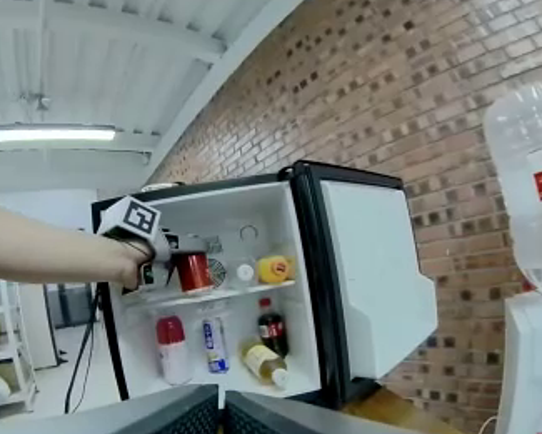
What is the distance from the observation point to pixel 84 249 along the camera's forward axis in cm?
28.8

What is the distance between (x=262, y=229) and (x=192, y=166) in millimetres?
1984

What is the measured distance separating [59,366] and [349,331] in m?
4.163

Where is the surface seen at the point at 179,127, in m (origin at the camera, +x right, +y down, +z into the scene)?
(-0.993, -1.027, 2.685)

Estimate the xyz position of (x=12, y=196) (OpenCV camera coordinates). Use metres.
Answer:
(-3.848, -0.509, 2.674)

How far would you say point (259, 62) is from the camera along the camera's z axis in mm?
1708

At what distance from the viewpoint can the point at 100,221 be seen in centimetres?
43.7

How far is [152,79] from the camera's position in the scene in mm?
2278

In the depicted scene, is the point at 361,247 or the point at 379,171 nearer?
the point at 361,247

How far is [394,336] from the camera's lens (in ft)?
1.494

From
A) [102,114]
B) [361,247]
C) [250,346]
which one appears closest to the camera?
[361,247]

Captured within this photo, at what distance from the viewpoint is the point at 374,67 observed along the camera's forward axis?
3.685ft

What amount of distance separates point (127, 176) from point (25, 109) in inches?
68.47

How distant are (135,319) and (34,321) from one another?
3.657 m

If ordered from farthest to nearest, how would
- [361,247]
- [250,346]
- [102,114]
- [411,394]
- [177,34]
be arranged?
[102,114] > [177,34] > [411,394] > [250,346] > [361,247]

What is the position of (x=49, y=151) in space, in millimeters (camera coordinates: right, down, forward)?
(-3097, -1096, 2798)

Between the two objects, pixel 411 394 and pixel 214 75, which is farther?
pixel 214 75

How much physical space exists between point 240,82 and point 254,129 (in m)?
0.447

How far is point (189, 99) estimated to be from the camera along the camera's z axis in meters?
2.535

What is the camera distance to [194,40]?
189.7 cm

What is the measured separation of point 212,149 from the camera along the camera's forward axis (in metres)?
2.176

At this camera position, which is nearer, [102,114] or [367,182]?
[367,182]

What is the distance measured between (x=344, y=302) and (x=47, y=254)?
484 mm
